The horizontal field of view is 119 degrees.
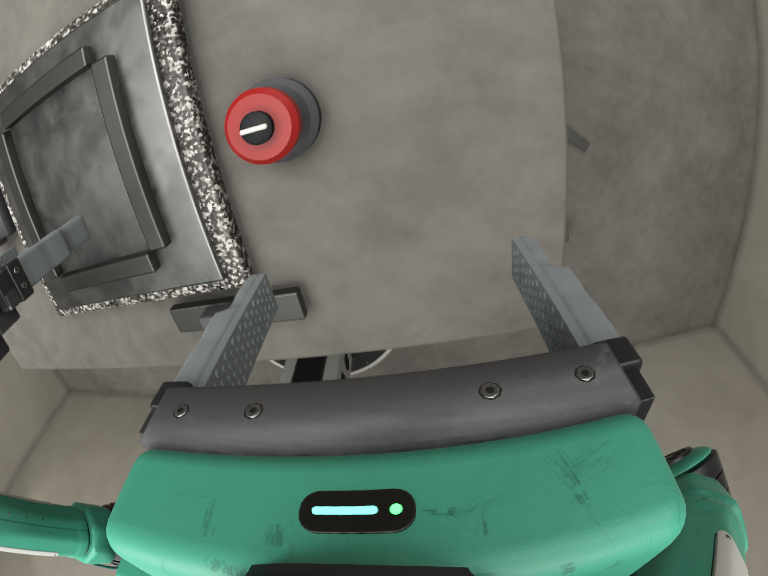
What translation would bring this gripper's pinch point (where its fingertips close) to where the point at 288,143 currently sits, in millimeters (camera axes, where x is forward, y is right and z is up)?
(170, -95, 135)

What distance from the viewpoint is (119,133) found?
33.2cm

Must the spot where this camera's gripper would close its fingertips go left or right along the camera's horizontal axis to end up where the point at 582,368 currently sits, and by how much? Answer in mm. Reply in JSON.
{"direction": "right", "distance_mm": 39}

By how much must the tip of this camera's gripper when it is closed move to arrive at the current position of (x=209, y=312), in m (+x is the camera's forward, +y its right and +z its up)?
(0.304, -0.241, -0.040)

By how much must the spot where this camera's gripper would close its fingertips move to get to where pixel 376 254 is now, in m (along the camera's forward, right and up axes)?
(0.313, -0.012, 0.037)

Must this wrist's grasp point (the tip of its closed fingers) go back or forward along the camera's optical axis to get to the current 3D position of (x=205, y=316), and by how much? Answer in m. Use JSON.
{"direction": "forward", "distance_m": 0.297}

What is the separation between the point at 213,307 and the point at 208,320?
2.5 centimetres

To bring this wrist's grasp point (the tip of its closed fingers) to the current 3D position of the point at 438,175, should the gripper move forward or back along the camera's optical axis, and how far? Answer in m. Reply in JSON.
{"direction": "forward", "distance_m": 0.256}

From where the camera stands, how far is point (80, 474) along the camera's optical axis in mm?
1332

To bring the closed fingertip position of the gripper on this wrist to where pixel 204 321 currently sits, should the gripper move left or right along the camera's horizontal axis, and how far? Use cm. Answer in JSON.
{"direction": "left", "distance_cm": 24.5}

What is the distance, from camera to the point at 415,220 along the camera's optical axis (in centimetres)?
45.2

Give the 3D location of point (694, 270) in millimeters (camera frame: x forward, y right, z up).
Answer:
(1330, 1477, 83)

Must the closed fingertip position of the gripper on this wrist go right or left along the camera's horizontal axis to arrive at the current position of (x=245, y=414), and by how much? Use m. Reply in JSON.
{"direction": "left", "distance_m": 0.032}

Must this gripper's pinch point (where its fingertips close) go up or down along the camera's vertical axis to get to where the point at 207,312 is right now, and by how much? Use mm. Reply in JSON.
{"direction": "down", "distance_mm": 40}

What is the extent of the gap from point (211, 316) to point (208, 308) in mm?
26

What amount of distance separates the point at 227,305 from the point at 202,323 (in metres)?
0.044

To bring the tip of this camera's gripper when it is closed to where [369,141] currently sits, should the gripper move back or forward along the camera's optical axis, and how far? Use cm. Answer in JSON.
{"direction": "forward", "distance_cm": 23.7}

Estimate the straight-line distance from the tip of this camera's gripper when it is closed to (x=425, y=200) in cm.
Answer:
29.5

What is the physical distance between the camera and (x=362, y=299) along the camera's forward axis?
51.5cm

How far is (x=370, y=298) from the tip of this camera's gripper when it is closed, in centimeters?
35.0
